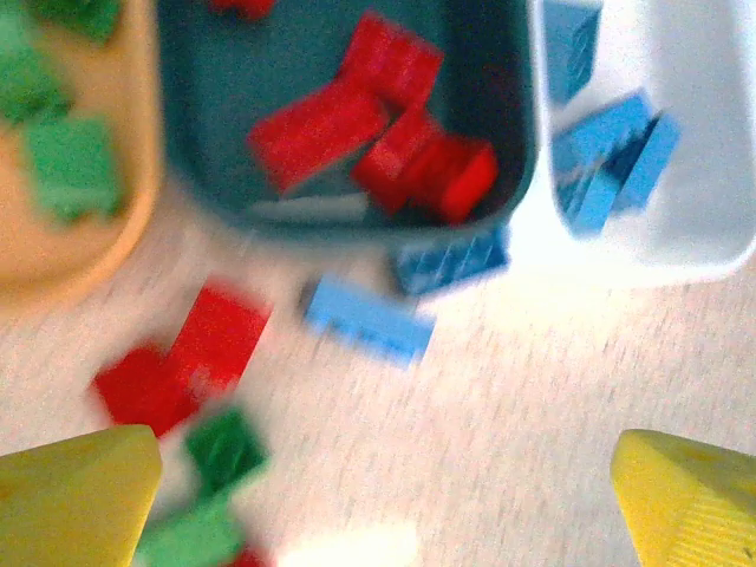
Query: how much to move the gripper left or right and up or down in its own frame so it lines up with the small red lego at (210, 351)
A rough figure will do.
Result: 7 centimetres left, 4 centimetres down
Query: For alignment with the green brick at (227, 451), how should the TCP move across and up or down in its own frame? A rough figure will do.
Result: 7 centimetres left, 9 centimetres down
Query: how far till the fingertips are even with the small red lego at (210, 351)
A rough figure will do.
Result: ~9 centimetres
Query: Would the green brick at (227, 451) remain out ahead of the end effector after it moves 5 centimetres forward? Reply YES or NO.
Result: YES
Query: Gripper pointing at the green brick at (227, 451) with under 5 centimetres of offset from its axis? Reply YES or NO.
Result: NO
